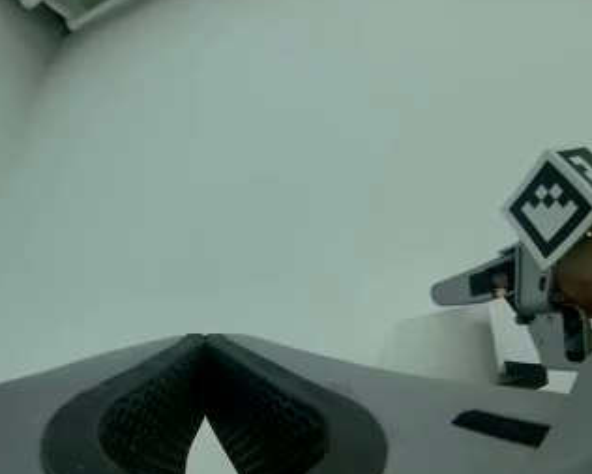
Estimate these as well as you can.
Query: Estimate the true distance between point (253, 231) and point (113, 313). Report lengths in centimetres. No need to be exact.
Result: approx. 31 centimetres
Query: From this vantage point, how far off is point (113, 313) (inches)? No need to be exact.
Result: approx. 18 inches
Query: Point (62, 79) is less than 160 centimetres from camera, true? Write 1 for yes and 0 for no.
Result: 1
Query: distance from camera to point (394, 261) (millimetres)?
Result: approx. 441 millimetres
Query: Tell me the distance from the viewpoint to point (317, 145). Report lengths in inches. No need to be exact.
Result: approx. 21 inches
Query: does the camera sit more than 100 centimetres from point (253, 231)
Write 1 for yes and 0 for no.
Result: 0
